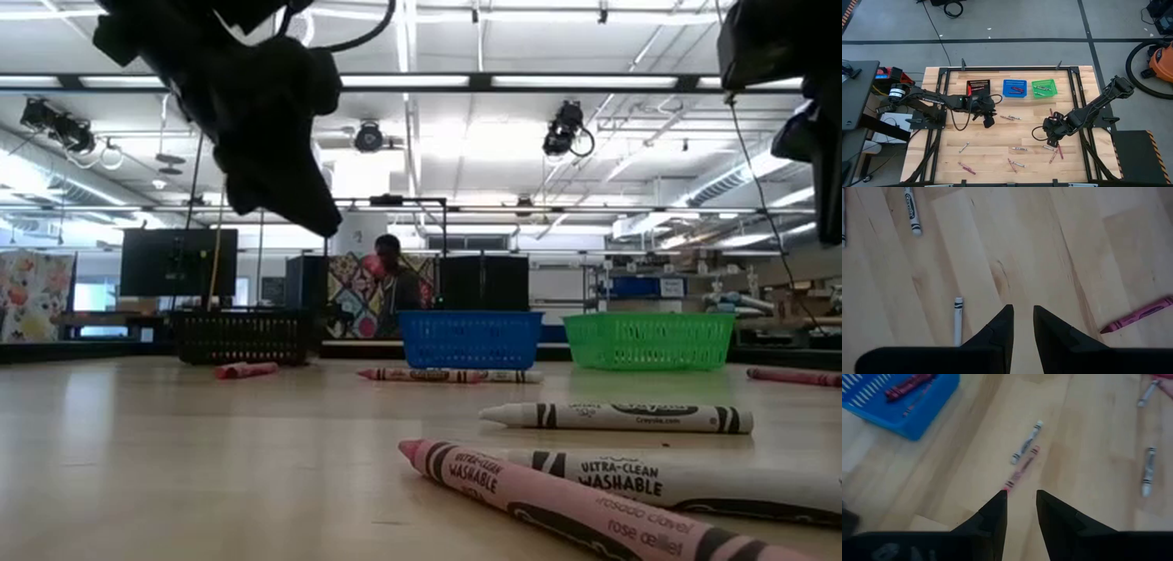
fingertips to the magenta crayon at pixel x=1139, y=314 (centimetres)	16
axial distance tip to the pale grey crayon at pixel x=958, y=319 (centimetres)	7
the pale grey crayon at pixel x=958, y=319 above/below tool axis (wrist cam) (centimetres; positive means down)	+5
the pale grey crayon at pixel x=958, y=319 lateral position vs fingertips (centimetres; use signs: + is right)	-7
